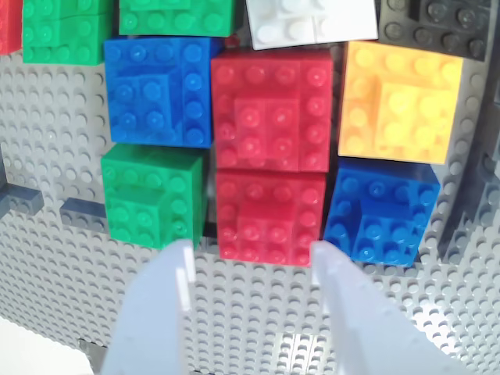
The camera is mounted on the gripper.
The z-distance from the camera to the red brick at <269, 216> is 12 cm.
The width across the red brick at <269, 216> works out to 3 cm.
